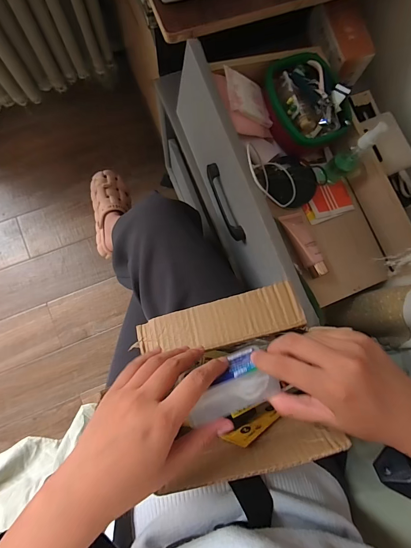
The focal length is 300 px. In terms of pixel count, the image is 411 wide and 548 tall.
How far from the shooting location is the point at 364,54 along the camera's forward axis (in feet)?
1.775

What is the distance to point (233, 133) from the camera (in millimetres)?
420

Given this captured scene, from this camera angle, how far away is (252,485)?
11.83 inches

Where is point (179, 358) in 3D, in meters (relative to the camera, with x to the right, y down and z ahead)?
(-0.022, 0.072, 0.256)

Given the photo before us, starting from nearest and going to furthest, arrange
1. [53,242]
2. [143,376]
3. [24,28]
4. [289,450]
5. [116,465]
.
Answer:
[116,465], [143,376], [289,450], [24,28], [53,242]

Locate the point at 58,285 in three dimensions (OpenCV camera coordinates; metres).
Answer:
(-0.464, 0.036, 0.956)

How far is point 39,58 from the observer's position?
30.34 inches

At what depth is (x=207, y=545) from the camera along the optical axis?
0.228 metres

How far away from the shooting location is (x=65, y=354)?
933mm

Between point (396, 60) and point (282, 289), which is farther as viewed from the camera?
point (396, 60)

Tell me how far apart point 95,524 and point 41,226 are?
967 millimetres

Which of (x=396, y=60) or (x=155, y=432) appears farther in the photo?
(x=396, y=60)

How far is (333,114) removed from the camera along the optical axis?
1.603 ft

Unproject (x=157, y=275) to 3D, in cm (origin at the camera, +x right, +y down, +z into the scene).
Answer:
(-6.7, 0.3, 42.1)

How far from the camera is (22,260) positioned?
3.149 ft

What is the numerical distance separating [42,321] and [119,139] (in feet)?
2.097

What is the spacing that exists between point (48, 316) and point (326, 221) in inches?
33.04

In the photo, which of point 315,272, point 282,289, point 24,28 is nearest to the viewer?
point 282,289

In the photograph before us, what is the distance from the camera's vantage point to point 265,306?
12.17 inches

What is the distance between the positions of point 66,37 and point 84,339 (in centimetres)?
81.8

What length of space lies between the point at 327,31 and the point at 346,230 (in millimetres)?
355

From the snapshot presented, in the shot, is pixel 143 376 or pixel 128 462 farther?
pixel 143 376

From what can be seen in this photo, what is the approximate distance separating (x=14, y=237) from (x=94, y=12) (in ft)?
2.179
